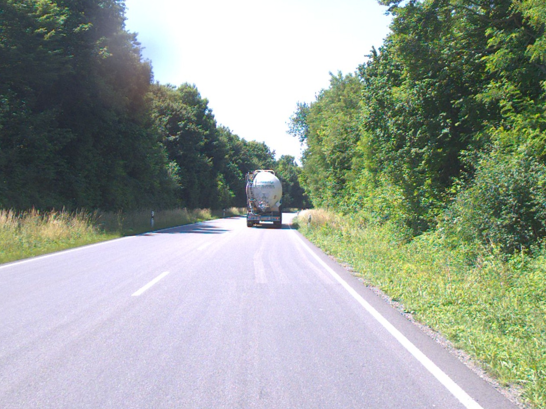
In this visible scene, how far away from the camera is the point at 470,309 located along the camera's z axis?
10504mm

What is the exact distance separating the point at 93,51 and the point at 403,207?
67.7 feet

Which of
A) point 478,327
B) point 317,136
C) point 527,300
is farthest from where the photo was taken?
point 317,136

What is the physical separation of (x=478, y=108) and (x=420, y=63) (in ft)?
10.1

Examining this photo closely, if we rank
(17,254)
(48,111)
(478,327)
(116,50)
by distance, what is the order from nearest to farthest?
(478,327) < (17,254) < (48,111) < (116,50)

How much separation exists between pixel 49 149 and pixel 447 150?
70.5 feet

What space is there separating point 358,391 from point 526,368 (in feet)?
6.55

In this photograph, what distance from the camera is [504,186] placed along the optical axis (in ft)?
54.5

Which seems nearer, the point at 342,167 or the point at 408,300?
the point at 408,300

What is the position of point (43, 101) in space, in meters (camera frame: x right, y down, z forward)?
(-12.99, -5.58, 39.64)

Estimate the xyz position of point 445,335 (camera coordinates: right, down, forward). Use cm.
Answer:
(217, 158, 884)

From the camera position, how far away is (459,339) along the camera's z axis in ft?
28.0

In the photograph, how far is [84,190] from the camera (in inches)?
1663

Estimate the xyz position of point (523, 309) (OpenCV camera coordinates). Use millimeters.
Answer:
(3808, 1520, 10660)

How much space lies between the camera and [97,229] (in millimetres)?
31943

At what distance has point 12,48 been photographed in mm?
36229

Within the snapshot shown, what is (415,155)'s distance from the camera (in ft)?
84.5

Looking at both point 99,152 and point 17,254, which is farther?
point 99,152

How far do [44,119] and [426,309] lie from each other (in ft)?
96.5

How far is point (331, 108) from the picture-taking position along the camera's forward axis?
67639 millimetres

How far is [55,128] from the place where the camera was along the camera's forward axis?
129 ft

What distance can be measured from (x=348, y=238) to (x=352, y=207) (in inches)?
846

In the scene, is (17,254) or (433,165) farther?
(433,165)
